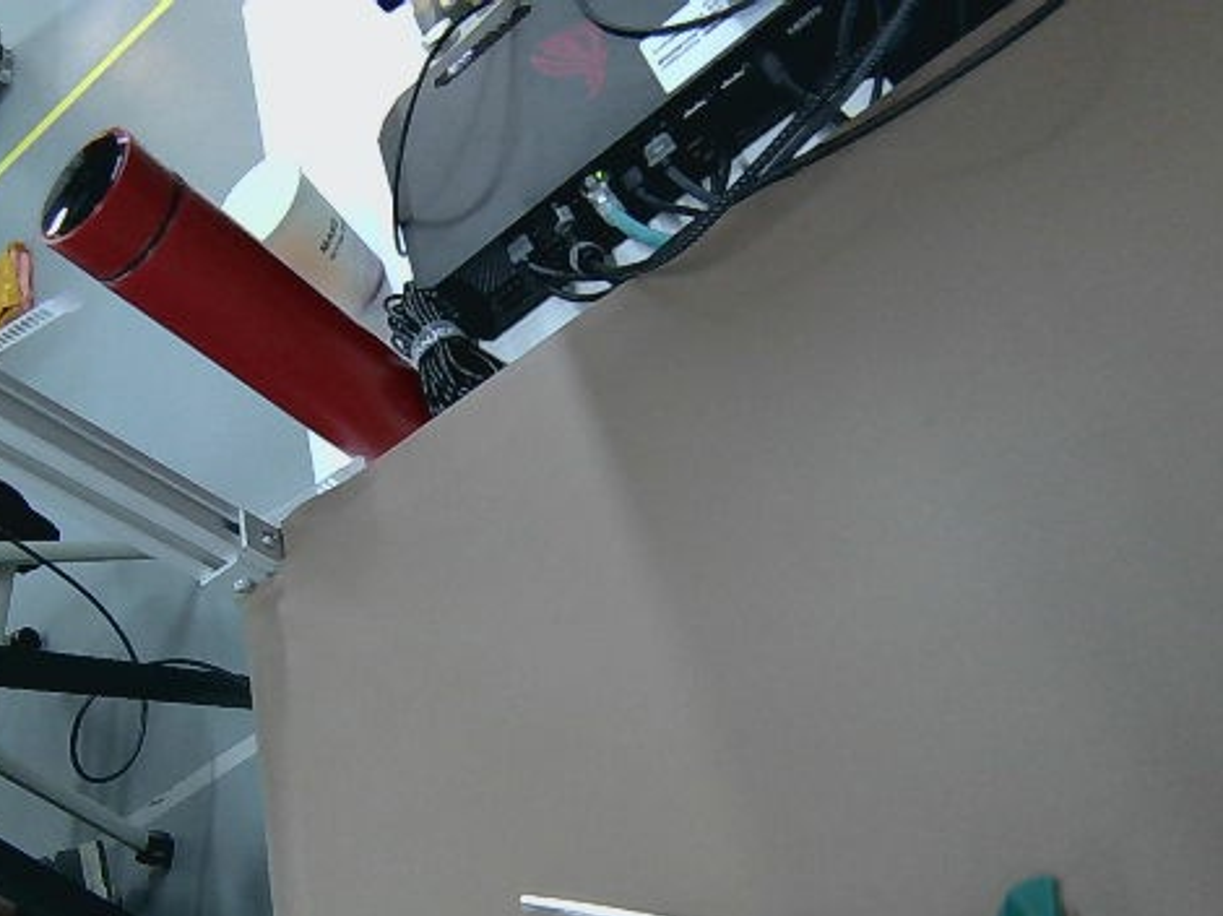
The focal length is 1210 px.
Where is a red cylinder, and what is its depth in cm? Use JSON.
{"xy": [123, 214], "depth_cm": 53.9}
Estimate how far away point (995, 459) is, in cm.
42.0
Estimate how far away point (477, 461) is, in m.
0.571
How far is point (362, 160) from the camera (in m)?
0.820
